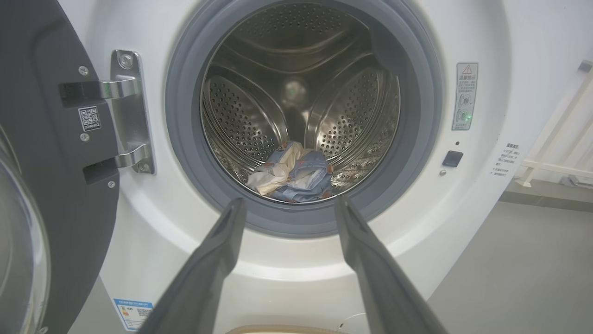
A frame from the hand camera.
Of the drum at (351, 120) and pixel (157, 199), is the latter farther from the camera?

no

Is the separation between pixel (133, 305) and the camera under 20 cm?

no

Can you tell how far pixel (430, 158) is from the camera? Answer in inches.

I'd say 11.9 in.

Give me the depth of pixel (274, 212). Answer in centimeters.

The camera is 36.8 cm from pixel (274, 212).

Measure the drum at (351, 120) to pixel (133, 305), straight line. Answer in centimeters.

~62.7 cm

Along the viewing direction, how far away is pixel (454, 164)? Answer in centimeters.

About 30.5 cm from the camera.

